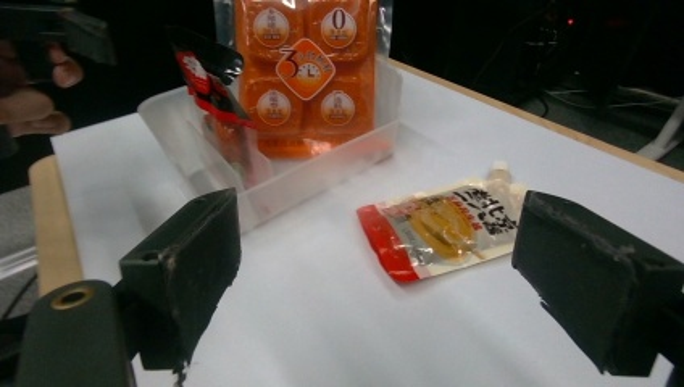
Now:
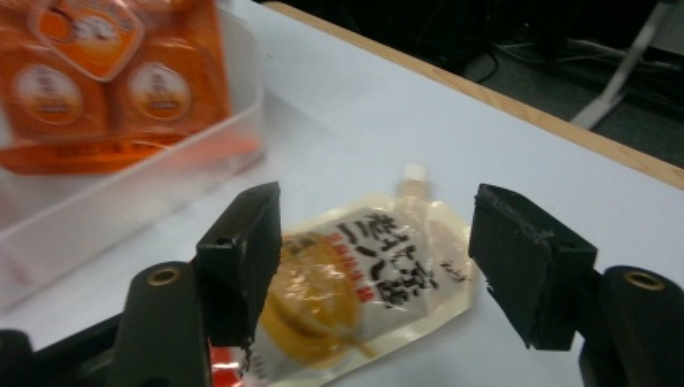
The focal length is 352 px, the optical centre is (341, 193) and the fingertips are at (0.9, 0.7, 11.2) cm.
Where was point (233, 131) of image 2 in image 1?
[379, 136]
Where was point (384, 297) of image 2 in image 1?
[488, 229]
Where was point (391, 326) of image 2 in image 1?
[493, 244]
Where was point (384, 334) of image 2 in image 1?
[490, 248]
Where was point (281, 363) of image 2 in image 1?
[431, 255]
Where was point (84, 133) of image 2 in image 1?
[288, 131]
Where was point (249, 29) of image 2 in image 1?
[397, 73]
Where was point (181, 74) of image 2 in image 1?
[352, 98]
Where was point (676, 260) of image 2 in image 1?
out of view
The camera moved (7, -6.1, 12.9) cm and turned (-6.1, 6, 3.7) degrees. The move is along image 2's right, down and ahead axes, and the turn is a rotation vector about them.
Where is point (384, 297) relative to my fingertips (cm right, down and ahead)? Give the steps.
Match in image 1: (488, 229)
Lens distortion: small
Corrected for the turn = (488, 229) rotated by (6.1, -6, -3.7) degrees = (447, 183)
Disparity in y = 183 - 297 = -114 px
Pixels from centre = 183 - 193 = -10 px
Depth = (focal length × move down - pixels from centre × move ahead) / disparity = (352 × (-6.1) - (-10) × 12.9) / (-114) = (-2147.2 - (-129)) / (-114) = -2018.2 / (-114) = 17.7 cm
Right of the camera = (x - centre x) × depth / focal length = (384 - 341) × 17.7 / 352 = 2.2 cm
Down from the camera = (y - centre y) × depth / focal length = (297 - 193) × 17.7 / 352 = 5.2 cm
Offset = (right, down, depth) - fingertips = (2.2, 5.2, 17.7) - (0.9, 0.7, 11.2) = (1.3, 4.5, 6.5) cm
Between the fingers? no
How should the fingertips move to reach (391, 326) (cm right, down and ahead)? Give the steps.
Match in image 1: (493, 244)
Lens distortion: small
Corrected for the turn = (493, 244) rotated by (6.1, -6, -3.7) degrees = (452, 197)
Disparity in y = 197 - 326 = -129 px
Pixels from centre = 197 - 193 = 4 px
Depth = (focal length × move down - pixels from centre × move ahead) / disparity = (352 × (-6.1) - 4 × 12.9) / (-129) = (-2147.2 - 51.6) / (-129) = -2198.8 / (-129) = 17.0 cm
Right of the camera = (x - centre x) × depth / focal length = (391 - 341) × 17.0 / 352 = 2.4 cm
Down from the camera = (y - centre y) × depth / focal length = (326 - 193) × 17.0 / 352 = 6.4 cm
Offset = (right, down, depth) - fingertips = (2.4, 6.4, 17.0) - (0.9, 0.7, 11.2) = (1.5, 5.7, 5.8) cm
Between the fingers? no
